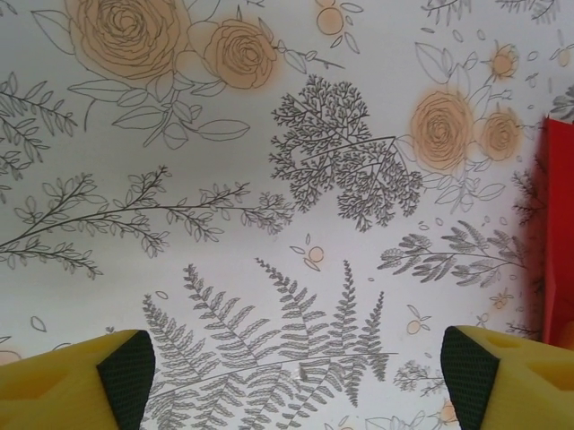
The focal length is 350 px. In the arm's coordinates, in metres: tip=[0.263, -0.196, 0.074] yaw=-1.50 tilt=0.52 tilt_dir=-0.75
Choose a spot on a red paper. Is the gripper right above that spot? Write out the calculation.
Red paper: at (557, 233)
Spot straight below the gripper: (241, 282)
Error right in the image: about 0.188 m
Error up in the image: about 0.009 m
Image right, in the arm's axes = (cos(yaw), sin(yaw)) = (cos(-1.50), sin(-1.50)) = (0.071, -0.997)
Image up, in the arm's axes = (-sin(yaw), cos(yaw)) = (0.997, 0.071)
Move = error right * image right + error up * image up = 0.188 * (0.071, -0.997) + 0.009 * (0.997, 0.071) = (0.022, -0.187) m
New position = tip + move = (0.263, -0.196) + (0.022, -0.187) = (0.285, -0.383) m
Distance to move = sqrt(0.022^2 + (-0.187)^2) = 0.188 m
Lined up (within 0.02 m)? 0.188 >= 0.02, so no
